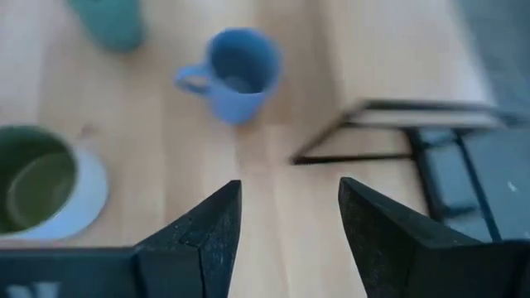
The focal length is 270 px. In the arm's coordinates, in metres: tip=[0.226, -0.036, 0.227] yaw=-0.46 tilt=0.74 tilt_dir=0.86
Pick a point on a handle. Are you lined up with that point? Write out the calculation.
Handle: at (188, 70)
Going straight down, the gripper lands at: (227, 231)
Error right in the image ≈ -0.061 m
Error up in the image ≈ 0.161 m
Image right, in the arm's axes = (cos(yaw), sin(yaw)) = (cos(-0.46), sin(-0.46)) = (0.896, -0.444)
Image up, in the arm's axes = (-sin(yaw), cos(yaw)) = (0.444, 0.896)
Move = error right × image right + error up × image up = -0.061 × (0.896, -0.444) + 0.161 × (0.444, 0.896) = (0.017, 0.171) m
Target = tip + move = (0.226, -0.036) + (0.017, 0.171) = (0.243, 0.135) m
Distance to move = √(0.017² + 0.171²) = 0.172 m
Lined up (within 0.02 m)? 0.172 ≥ 0.02, so no
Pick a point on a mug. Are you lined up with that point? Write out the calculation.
Mug: at (240, 67)
Going straight down, the gripper lands at: (227, 231)
Error right in the image ≈ 0.001 m
Error up in the image ≈ 0.207 m
Image right, in the arm's axes = (cos(yaw), sin(yaw)) = (cos(-0.46), sin(-0.46)) = (0.896, -0.444)
Image up, in the arm's axes = (-sin(yaw), cos(yaw)) = (0.444, 0.896)
Move = error right × image right + error up × image up = 0.001 × (0.896, -0.444) + 0.207 × (0.444, 0.896) = (0.093, 0.185) m
Target = tip + move = (0.226, -0.036) + (0.093, 0.185) = (0.319, 0.149) m
Distance to move = √(0.093² + 0.185²) = 0.207 m
Lined up (within 0.02 m)? 0.207 ≥ 0.02, so no
